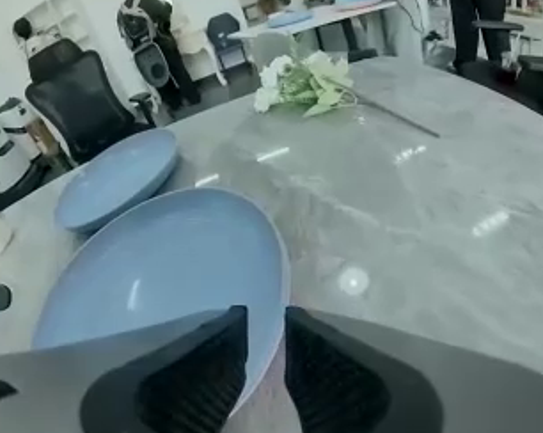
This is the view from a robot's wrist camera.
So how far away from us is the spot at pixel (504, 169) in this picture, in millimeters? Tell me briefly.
The spot at pixel (504, 169) lies at roughly 226 millimeters from the camera.
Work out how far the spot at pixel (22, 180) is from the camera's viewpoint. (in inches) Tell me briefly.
The spot at pixel (22, 180) appears at a camera distance of 92.0 inches.
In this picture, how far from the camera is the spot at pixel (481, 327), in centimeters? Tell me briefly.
From where the picture was taken, the spot at pixel (481, 327) is about 15.4 centimeters away.
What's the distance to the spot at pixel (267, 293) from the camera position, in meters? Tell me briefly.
Measured from the camera, the spot at pixel (267, 293) is 0.207 meters away.
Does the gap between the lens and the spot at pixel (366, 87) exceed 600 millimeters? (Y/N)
N
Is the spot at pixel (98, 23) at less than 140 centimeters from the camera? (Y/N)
N
